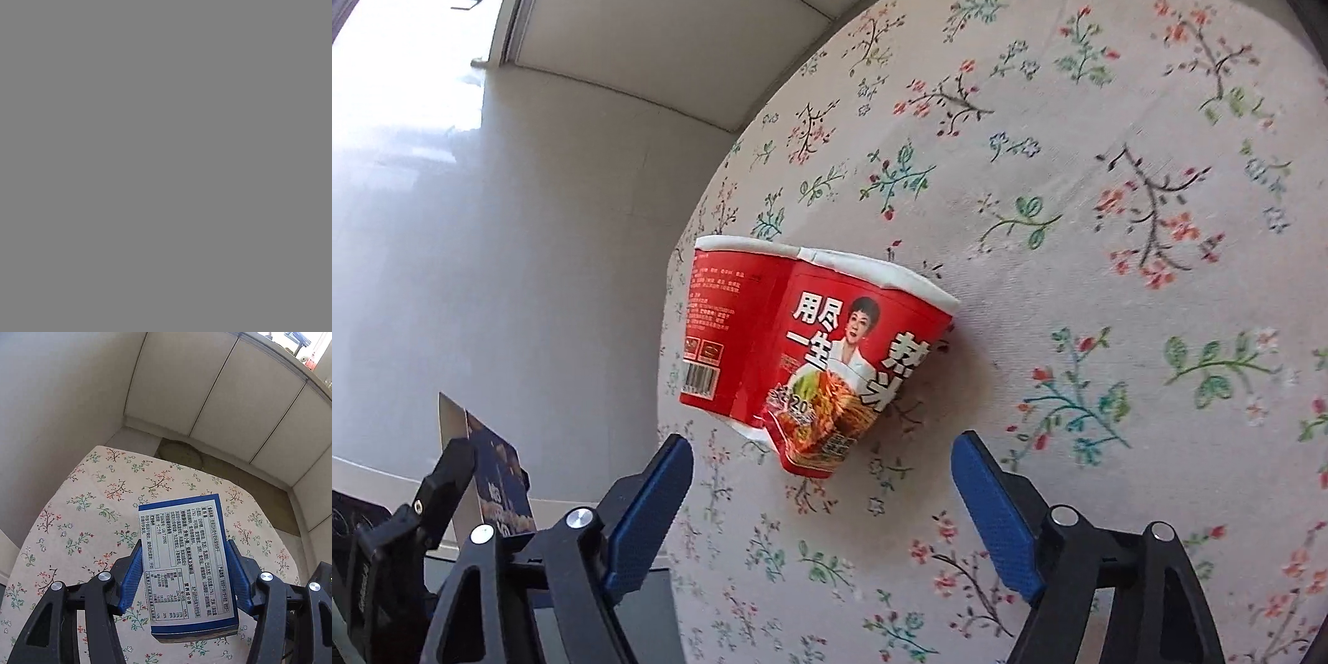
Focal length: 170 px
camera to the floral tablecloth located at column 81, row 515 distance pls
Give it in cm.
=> 27.7
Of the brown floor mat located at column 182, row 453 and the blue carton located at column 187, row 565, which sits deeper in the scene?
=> brown floor mat
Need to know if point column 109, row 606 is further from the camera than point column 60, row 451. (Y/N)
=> N
